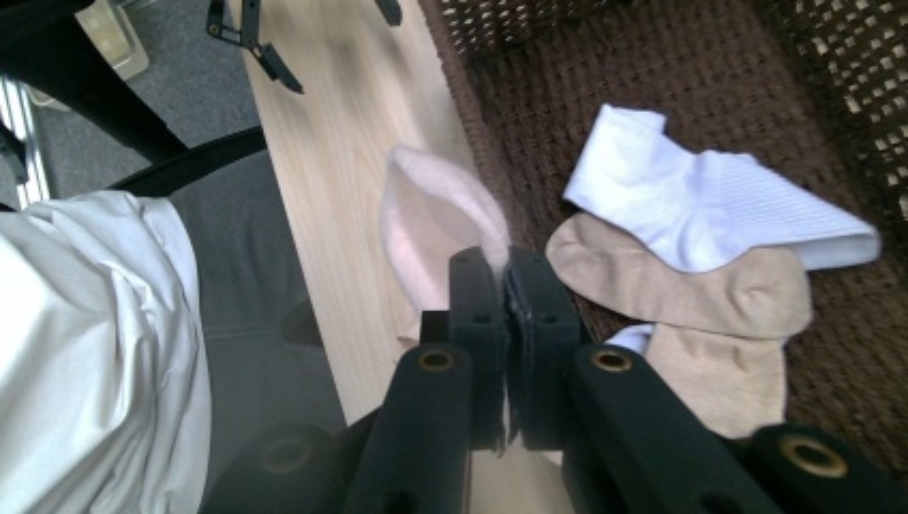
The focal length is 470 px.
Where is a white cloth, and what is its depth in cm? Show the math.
Position in the image: (705, 206)
Edges: (583, 153), (833, 266)
Apparent size = sqrt((833 - 583)**2 + (266 - 153)**2) = 274 px
Actual size ~ 17.9 cm
Depth = focal length * actual size / apparent size = 470 * 17.9 / 274 = 30.7 cm
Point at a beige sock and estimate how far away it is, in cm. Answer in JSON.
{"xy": [720, 369], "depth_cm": 29.4}
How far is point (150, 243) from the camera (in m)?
0.437
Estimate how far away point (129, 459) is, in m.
0.368
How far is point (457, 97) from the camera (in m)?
0.253
